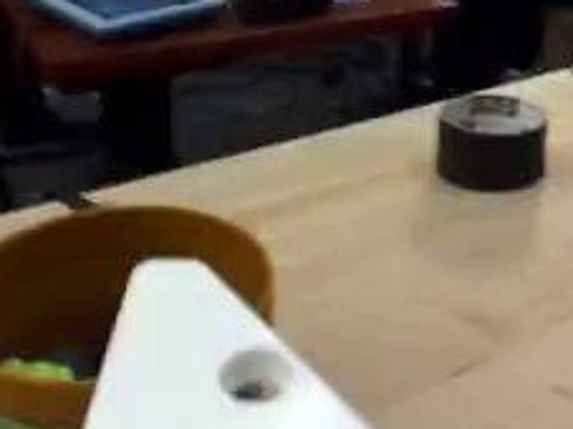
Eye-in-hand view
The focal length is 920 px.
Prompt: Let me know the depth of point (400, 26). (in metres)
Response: About 1.51 metres

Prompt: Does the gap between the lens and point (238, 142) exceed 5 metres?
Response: No

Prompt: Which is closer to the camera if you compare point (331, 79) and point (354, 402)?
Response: Point (354, 402)

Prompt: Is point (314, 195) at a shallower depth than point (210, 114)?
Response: Yes

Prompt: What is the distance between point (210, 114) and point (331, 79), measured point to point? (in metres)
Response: About 0.56 metres

